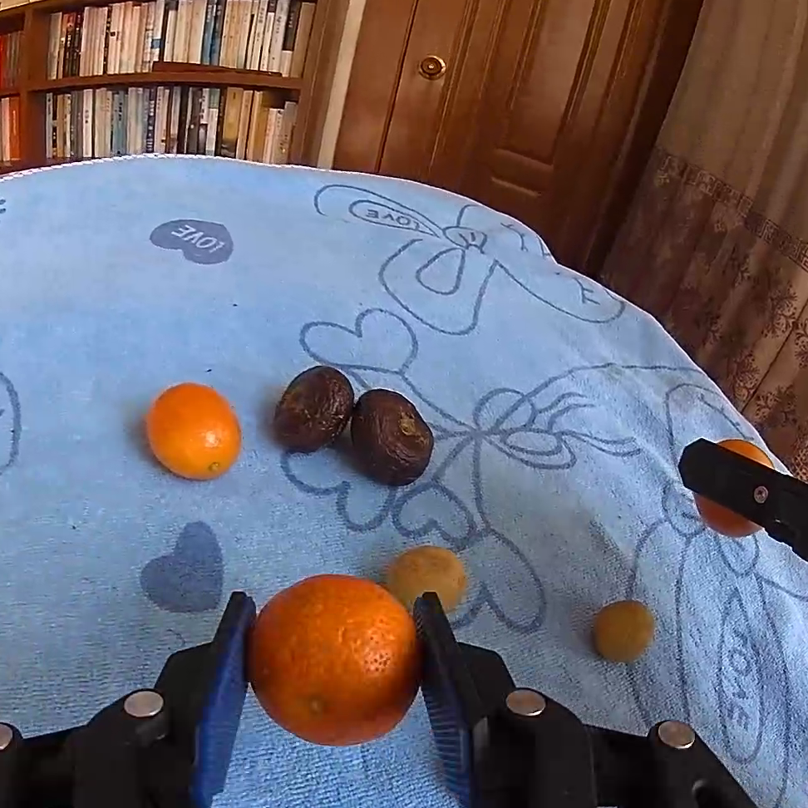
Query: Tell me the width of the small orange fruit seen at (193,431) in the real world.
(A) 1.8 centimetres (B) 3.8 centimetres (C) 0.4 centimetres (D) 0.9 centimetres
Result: B
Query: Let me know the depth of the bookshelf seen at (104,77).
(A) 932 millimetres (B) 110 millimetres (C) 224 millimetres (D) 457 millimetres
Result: A
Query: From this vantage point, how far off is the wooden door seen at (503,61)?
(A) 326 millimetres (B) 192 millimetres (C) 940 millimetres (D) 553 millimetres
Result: C
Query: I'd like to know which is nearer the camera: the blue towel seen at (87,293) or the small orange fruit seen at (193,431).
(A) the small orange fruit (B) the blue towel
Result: A
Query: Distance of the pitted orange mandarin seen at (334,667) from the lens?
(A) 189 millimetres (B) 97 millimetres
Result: B
